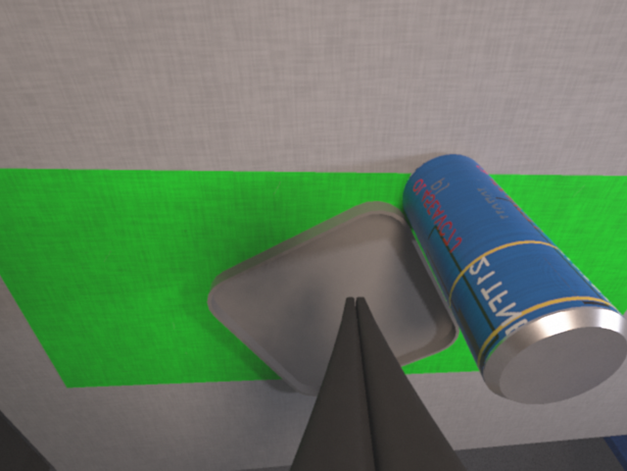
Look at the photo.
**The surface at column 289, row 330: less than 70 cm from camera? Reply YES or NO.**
YES.

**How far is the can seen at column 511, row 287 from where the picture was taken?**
13.4 cm.

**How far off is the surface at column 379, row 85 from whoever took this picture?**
20.2 cm.

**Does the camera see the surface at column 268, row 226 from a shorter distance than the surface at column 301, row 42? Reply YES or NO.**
NO.

